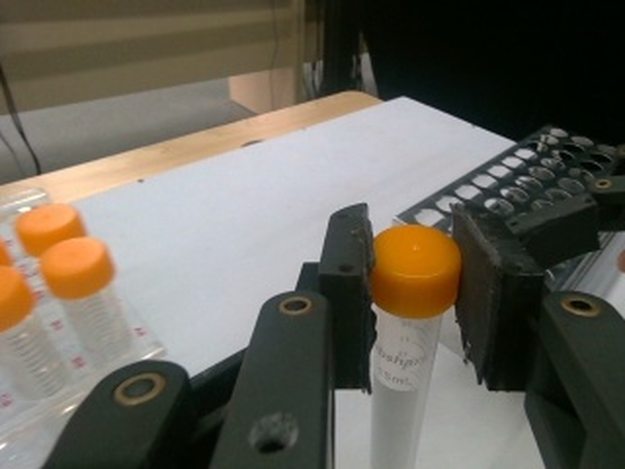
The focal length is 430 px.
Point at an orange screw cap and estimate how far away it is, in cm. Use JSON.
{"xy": [75, 262], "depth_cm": 14.1}
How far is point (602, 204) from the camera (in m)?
0.16
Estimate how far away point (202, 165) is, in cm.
42.9
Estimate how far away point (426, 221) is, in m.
0.26
